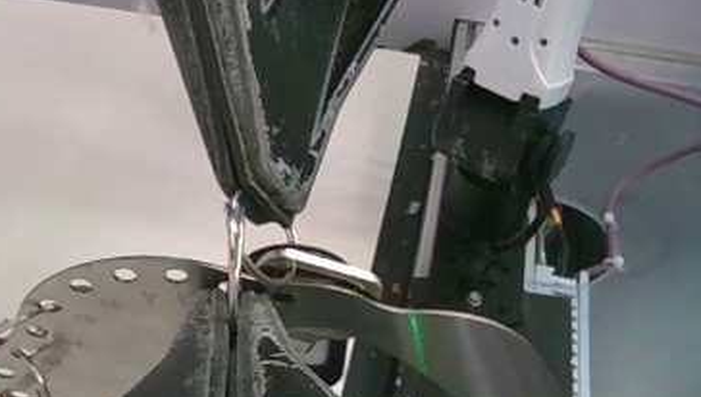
Input: What is the distance between the camera and pixel x=432, y=10?
Output: 915 mm.
Input: Who is nearer to the camera, pixel x=22, y=253 or pixel x=58, y=45?
Output: Pixel x=22, y=253.
Input: Give the depth of pixel x=526, y=95 relative to the camera.
Output: 560 mm.
Input: How far from the camera would you say pixel x=663, y=334 is?
Output: 629 mm.
Input: distance from camera to pixel x=274, y=370?
Output: 103 mm.
Input: What's the distance to pixel x=205, y=255 from the camera position?
Output: 652 mm.
